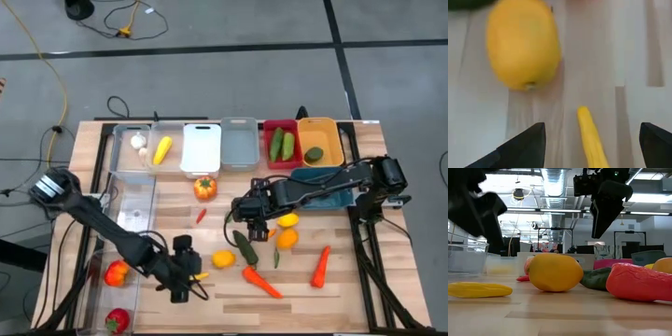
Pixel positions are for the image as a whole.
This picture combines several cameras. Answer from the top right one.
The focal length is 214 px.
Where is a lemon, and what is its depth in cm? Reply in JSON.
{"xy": [523, 41], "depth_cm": 13.4}
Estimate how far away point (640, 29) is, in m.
0.20
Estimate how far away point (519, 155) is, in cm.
7.1
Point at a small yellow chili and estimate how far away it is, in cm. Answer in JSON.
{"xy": [594, 147], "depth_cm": 15.6}
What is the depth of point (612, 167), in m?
0.17
